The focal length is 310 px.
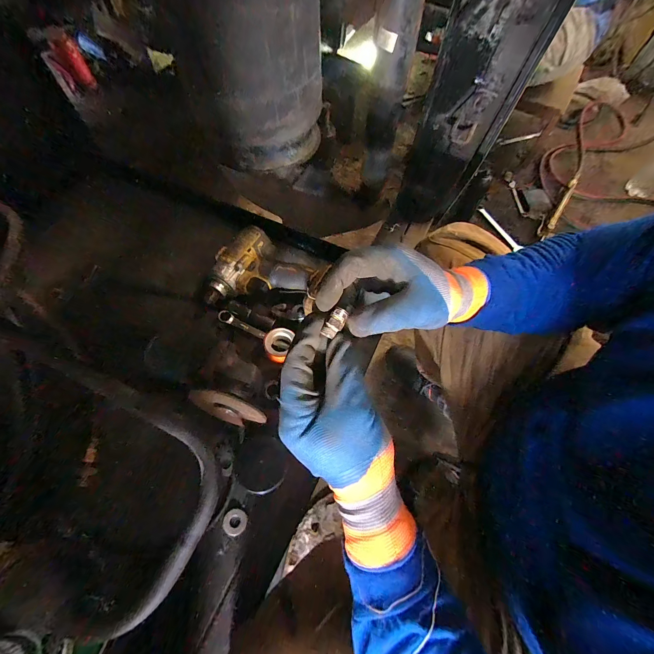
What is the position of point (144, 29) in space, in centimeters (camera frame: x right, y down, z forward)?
(-21.9, -35.8, 37.2)

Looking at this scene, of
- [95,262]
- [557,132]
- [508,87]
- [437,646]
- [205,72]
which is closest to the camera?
[437,646]

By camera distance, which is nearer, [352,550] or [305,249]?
[352,550]

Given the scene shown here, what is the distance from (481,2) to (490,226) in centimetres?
86.6

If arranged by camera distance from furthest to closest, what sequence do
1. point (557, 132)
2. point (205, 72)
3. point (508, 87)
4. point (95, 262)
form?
point (557, 132), point (95, 262), point (205, 72), point (508, 87)

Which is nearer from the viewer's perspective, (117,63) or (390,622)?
(390,622)

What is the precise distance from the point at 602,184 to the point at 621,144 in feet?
0.941

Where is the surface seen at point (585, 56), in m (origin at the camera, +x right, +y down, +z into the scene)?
(0.754, -0.789, 0.902)

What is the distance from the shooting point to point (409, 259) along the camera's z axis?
0.271 m

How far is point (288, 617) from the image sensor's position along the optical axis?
0.968ft

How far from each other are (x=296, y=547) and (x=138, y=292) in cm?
57.6

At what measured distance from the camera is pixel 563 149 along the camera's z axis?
1.150 meters

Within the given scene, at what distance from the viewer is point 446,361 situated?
1.604ft

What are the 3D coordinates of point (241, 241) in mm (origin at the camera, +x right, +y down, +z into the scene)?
(-131, -132, 475)

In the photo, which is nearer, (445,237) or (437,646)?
(437,646)

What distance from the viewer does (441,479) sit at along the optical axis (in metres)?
0.705

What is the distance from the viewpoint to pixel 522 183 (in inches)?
42.75

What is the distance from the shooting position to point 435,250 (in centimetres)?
45.0

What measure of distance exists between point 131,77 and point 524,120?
124.1cm

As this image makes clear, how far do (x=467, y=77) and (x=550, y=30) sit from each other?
0.083 metres

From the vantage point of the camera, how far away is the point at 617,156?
118.3 cm

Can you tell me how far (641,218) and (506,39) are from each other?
47.89 inches

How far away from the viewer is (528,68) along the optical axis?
36.7cm
